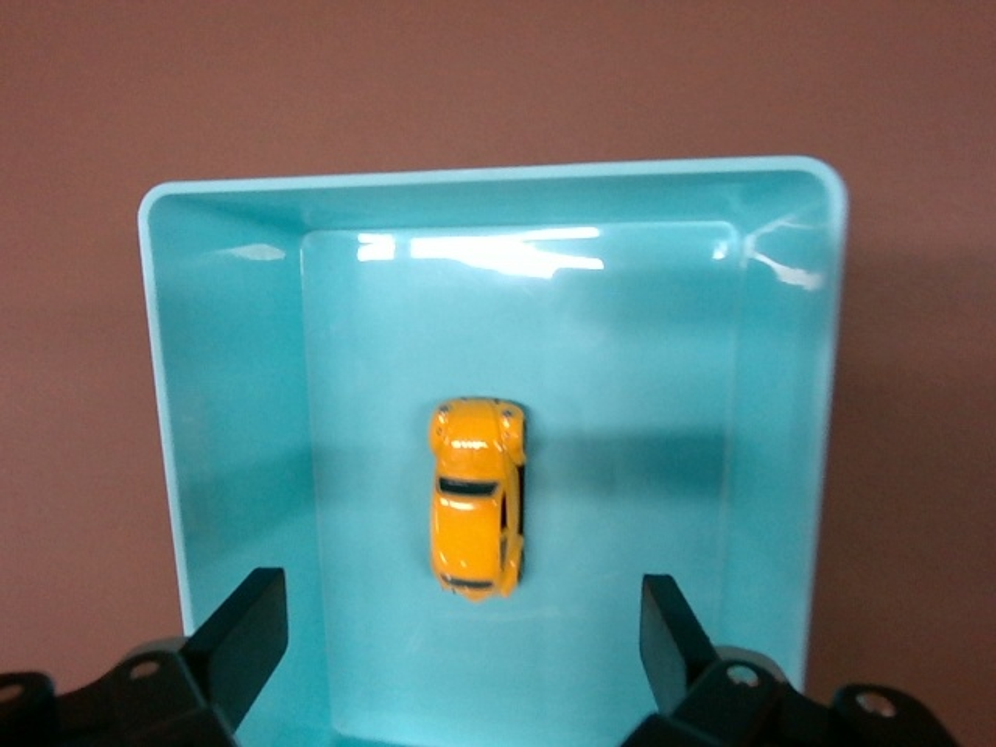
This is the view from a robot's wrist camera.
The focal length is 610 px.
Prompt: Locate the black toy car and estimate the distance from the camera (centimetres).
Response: I can't spot any black toy car.

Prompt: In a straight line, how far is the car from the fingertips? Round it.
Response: ~12 cm

